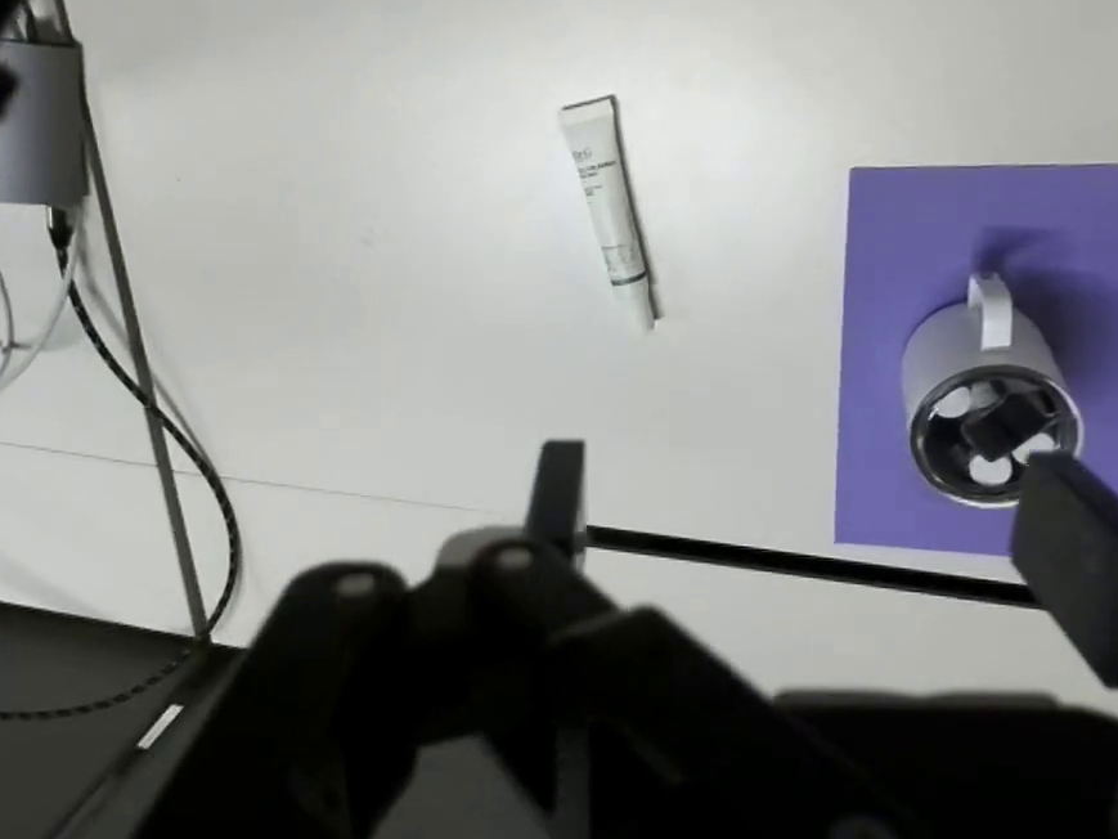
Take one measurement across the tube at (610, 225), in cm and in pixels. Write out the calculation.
Physical span ≈ 13.3 cm
Edge pixels: (586, 100), (629, 317)
Apparent span = sqrt((629 - 586)^2 + (317 - 100)^2) = 221 px
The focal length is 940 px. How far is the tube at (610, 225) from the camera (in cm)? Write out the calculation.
Depth = focal length * physical span / apparent span = 940 * 13.3 / 221 = 56.6 cm
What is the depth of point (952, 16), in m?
0.501
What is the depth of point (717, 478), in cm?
65.5
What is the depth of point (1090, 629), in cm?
13.9
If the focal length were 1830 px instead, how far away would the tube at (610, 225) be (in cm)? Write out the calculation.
Depth = focal length * physical span / apparent span = 1830 * 13.3 / 221 = 110.1 cm
